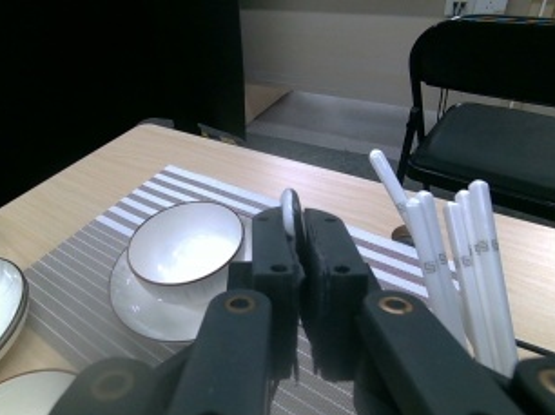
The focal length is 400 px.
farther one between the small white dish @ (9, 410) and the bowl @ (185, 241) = bowl
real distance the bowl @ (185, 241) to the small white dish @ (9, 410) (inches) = 8.1
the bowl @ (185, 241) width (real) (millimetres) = 105
